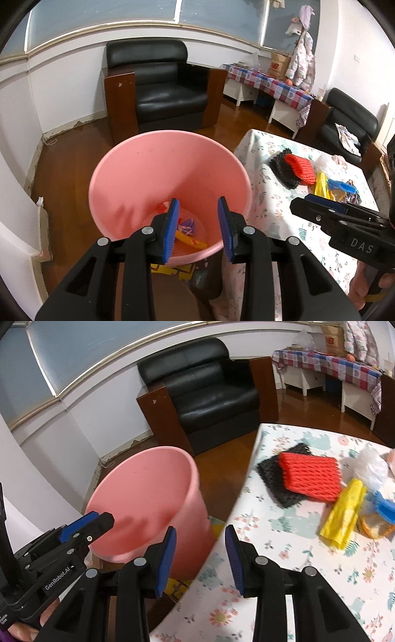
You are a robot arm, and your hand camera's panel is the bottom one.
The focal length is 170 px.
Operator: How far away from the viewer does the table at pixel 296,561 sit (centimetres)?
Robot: About 13.6 centimetres.
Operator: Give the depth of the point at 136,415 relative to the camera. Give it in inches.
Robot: Roughly 60.2 inches from the viewpoint.
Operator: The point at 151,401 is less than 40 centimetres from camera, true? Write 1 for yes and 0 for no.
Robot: 0
